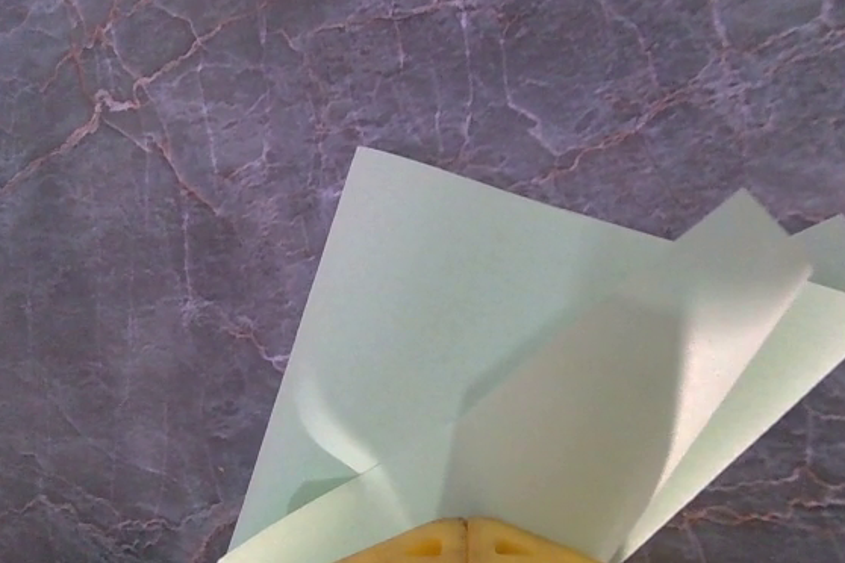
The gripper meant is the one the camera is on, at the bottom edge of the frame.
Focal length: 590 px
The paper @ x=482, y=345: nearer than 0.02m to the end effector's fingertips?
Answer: no
